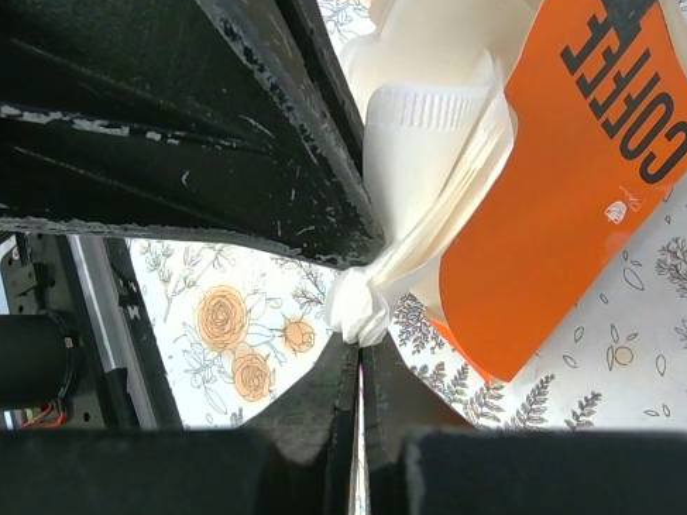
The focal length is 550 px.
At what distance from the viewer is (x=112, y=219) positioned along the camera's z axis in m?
0.094

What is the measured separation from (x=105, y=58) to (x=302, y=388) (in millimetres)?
59

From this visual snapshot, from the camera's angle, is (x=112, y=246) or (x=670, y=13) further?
(x=112, y=246)

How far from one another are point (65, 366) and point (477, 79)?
0.320 metres

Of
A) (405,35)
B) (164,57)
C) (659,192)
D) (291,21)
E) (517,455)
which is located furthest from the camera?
(659,192)

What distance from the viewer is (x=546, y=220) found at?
0.587ft

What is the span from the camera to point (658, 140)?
0.183m

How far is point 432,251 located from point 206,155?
5.0 centimetres

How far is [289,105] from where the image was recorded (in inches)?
3.11

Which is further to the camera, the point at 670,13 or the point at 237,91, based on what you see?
the point at 670,13

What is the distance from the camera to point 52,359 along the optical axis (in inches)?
14.26

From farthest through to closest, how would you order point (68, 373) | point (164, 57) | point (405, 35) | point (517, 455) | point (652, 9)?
point (68, 373), point (405, 35), point (652, 9), point (164, 57), point (517, 455)

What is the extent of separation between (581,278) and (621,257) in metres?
0.033

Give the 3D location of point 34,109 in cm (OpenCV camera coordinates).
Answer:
(-4.1, -2.0, 7.4)

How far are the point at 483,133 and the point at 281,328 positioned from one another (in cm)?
22.1

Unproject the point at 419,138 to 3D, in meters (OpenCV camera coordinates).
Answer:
(0.015, -0.023, 0.107)

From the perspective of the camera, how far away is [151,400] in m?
0.357

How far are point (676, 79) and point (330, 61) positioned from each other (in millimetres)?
129

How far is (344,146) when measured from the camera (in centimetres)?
11.0

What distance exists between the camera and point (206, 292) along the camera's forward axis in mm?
340

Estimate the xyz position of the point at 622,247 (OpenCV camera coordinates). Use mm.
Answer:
(110, -4, 212)

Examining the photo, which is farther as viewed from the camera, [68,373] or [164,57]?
[68,373]

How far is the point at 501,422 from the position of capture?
0.245 metres
